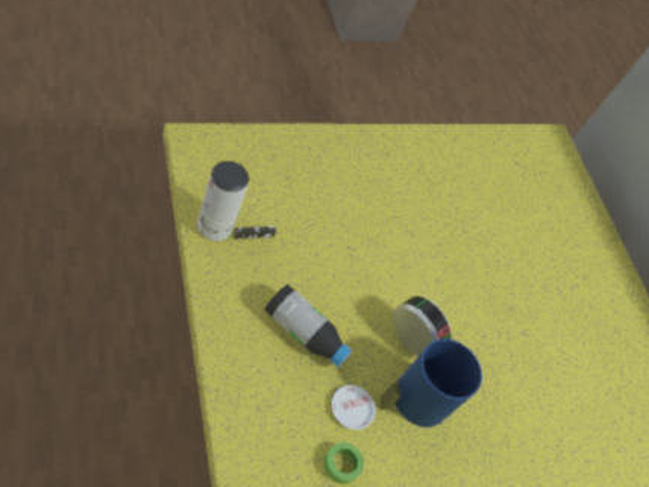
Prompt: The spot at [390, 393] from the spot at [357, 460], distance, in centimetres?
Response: 9.8

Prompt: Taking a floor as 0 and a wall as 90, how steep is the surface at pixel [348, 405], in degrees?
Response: 0

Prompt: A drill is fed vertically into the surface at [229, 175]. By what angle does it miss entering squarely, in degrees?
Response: 0

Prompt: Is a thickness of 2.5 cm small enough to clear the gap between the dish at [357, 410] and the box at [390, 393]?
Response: No.

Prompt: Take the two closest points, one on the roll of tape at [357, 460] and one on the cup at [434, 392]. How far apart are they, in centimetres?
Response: 9.2

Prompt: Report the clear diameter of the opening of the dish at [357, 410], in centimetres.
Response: 5.6

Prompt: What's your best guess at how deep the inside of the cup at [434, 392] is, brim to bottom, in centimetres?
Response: 10.4

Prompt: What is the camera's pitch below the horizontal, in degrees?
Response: 54

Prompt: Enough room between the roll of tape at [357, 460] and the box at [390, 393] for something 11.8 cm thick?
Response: No.

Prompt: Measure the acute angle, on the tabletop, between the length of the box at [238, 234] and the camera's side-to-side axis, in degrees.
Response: 14

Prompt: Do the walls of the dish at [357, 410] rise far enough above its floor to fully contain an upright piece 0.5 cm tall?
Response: Yes.

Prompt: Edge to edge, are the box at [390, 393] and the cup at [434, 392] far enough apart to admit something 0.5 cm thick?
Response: Yes.

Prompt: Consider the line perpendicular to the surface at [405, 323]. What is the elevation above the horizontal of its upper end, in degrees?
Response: 0

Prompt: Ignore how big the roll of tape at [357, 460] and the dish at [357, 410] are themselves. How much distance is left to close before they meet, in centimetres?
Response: 2.4

